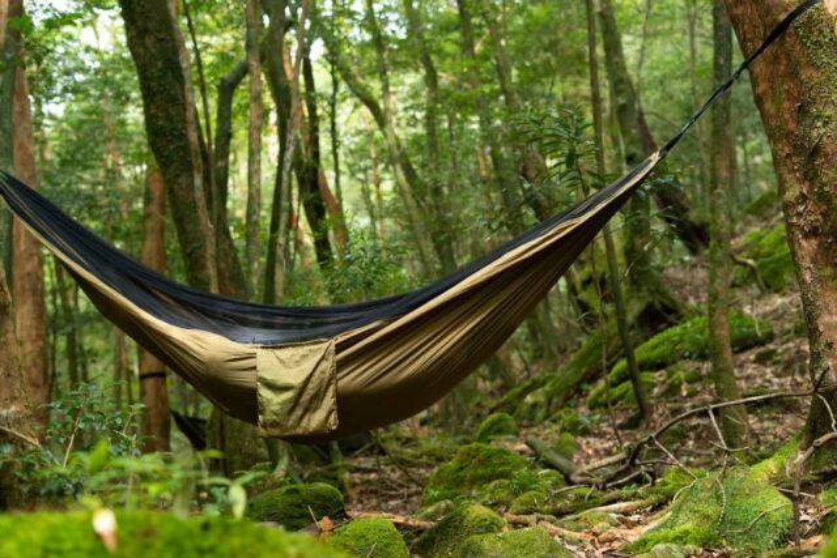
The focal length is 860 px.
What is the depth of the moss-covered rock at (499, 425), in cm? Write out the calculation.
Endpoints: (474, 434), (516, 423)
Actual size ≈ 25.4 cm
Size in the image = √((516 - 474)² + (434 - 423)²) = 43 px
Depth = focal length × actual size / size in the image = 860 × 25.4 / 43 = 508.0 cm
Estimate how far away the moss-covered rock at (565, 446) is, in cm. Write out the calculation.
Endpoints: (553, 441), (576, 452)
Actual size ≈ 11.7 cm
Size in the image = √((576 - 553)² + (452 - 441)²) = 25 px
Depth = focal length × actual size / size in the image = 860 × 11.7 / 25 = 402.5 cm
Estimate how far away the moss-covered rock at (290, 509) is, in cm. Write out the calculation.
Endpoints: (248, 517), (341, 495)
Actual size ≈ 32.9 cm
Size in the image = √((341 - 248)² + (517 - 495)²) = 96 px
Depth = focal length × actual size / size in the image = 860 × 32.9 / 96 = 294.7 cm
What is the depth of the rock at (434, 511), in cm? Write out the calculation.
Endpoints: (420, 519), (455, 502)
Actual size ≈ 13.6 cm
Size in the image = √((455 - 420)² + (519 - 502)²) = 39 px
Depth = focal length × actual size / size in the image = 860 × 13.6 / 39 = 299.9 cm
